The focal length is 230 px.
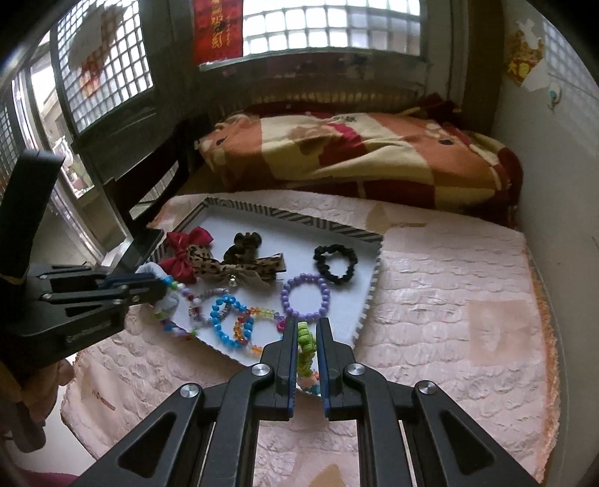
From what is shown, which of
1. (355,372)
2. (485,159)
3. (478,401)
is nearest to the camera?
(355,372)

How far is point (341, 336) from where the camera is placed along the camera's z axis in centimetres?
25.5

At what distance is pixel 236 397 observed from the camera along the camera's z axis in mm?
63

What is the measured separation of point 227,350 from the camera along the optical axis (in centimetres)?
25.2

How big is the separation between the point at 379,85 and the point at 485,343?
631 mm

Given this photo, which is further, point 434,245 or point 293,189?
point 293,189

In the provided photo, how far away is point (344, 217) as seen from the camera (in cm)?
36.7

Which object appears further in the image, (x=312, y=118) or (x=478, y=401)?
(x=312, y=118)

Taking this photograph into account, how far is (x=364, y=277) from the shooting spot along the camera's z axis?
0.997 ft

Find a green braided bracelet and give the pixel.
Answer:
[306, 348]

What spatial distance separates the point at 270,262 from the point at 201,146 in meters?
0.322

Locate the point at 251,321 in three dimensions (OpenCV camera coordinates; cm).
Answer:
(-6.2, 7.0, 27.0)

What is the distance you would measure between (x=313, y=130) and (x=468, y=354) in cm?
45.2

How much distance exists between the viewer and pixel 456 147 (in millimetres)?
309

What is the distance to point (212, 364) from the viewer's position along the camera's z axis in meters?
0.243

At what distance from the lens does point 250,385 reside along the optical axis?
2.74 inches

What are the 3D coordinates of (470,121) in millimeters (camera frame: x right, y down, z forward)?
(437, -374, 392)

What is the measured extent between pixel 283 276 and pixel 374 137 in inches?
11.46
